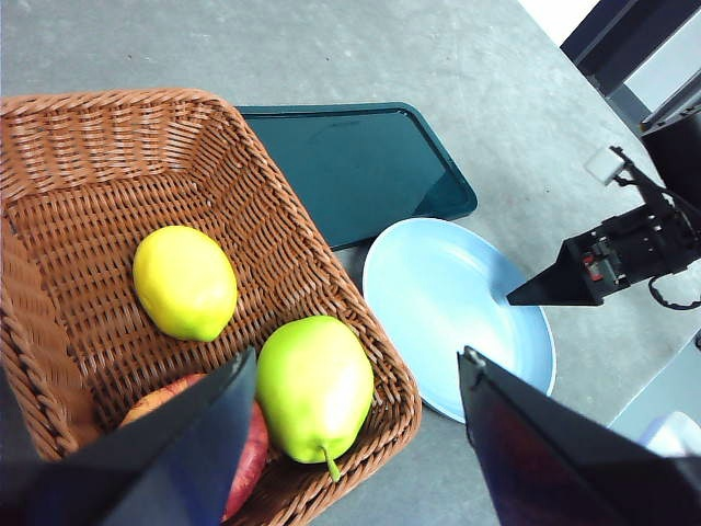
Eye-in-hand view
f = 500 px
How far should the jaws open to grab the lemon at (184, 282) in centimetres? 6.0 cm
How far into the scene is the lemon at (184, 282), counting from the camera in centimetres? 28.9 cm
